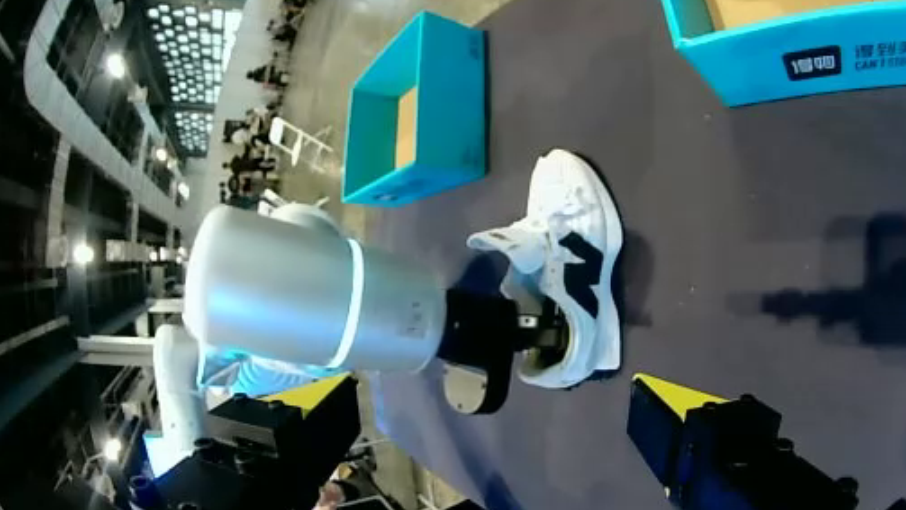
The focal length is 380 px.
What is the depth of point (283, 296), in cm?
20.7
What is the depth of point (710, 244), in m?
0.354
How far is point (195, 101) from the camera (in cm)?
550.2
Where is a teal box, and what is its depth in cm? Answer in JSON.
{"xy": [771, 65], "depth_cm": 23.0}
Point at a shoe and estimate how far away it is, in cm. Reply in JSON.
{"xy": [564, 249], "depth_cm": 41.7}
